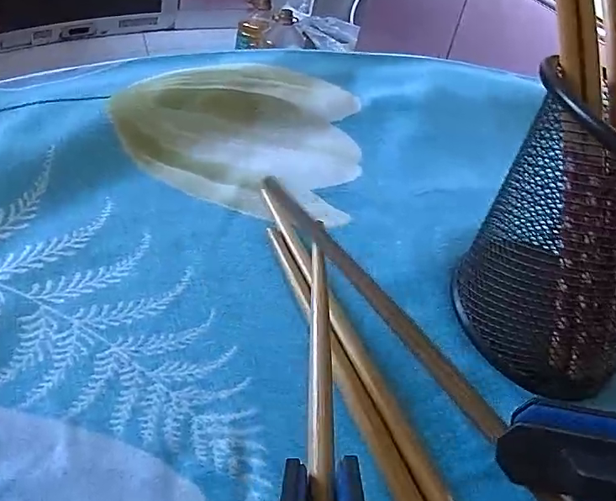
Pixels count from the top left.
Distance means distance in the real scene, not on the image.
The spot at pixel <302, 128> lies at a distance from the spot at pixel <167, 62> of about 0.08 meters.
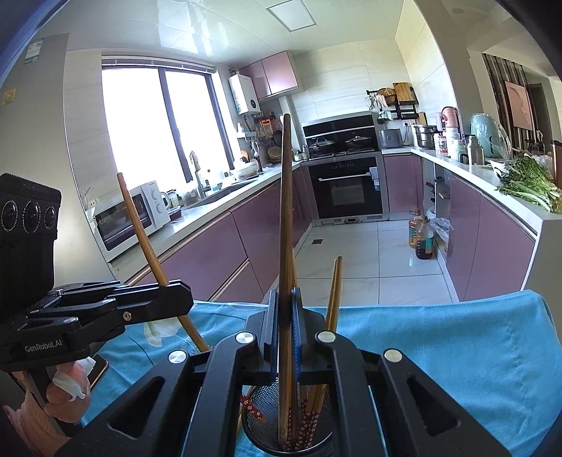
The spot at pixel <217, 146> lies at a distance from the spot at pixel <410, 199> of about 2.20 meters.
